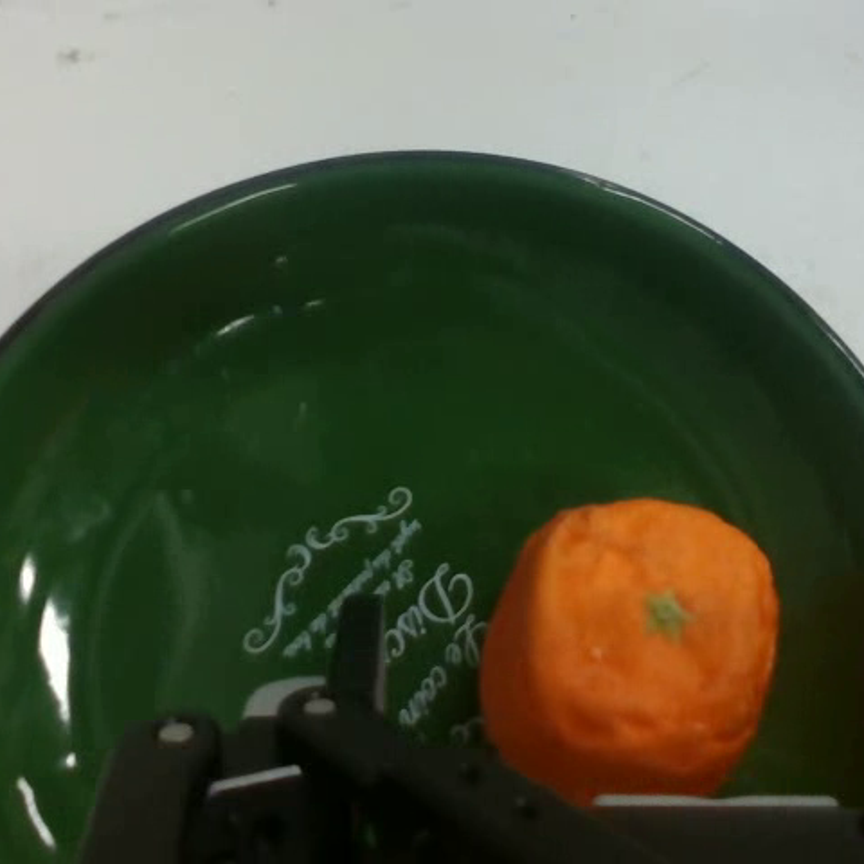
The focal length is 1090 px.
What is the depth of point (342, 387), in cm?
27.2
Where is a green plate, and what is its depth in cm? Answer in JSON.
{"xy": [335, 378], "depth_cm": 27.3}
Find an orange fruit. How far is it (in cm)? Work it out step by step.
Pixel: (630, 639)
Edge pixels: (493, 623), (767, 684)
Size in the image = √((767 − 493)² + (684 − 623)²) = 281 px
True size ≈ 5.4 cm
Distance from the camera = focal length × true size ÷ size in the image = 1090 × 5.4 ÷ 281 = 20.9 cm
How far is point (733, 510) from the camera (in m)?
0.256
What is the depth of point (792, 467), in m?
0.250
